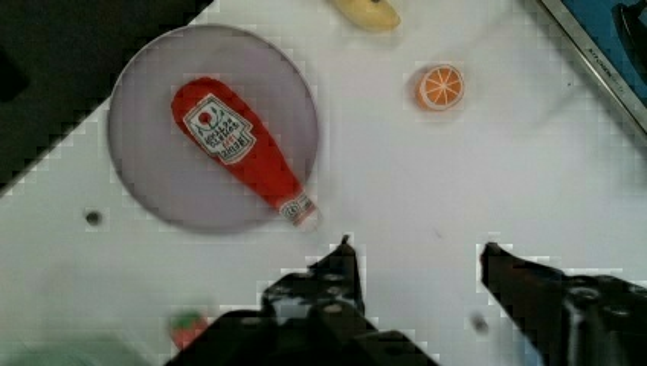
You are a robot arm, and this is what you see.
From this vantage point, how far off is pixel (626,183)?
22.7 inches.
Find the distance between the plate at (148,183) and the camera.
21.7 inches.
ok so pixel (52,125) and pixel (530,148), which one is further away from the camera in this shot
Pixel (52,125).
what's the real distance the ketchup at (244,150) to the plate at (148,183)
5.2 inches.
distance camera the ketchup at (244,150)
19.9 inches.
